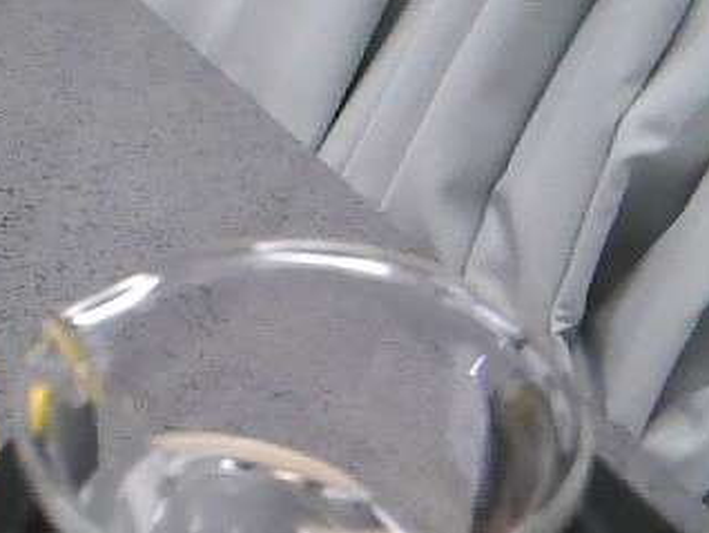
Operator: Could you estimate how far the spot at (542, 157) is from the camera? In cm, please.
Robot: Approx. 57.7cm
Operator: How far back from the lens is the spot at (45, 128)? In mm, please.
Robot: Approx. 549mm
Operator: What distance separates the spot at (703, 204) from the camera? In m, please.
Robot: Approx. 0.531m
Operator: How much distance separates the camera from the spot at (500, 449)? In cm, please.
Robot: Approx. 10.7cm
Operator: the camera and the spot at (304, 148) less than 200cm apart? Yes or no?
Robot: Yes
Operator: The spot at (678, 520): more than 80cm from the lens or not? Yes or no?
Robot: No
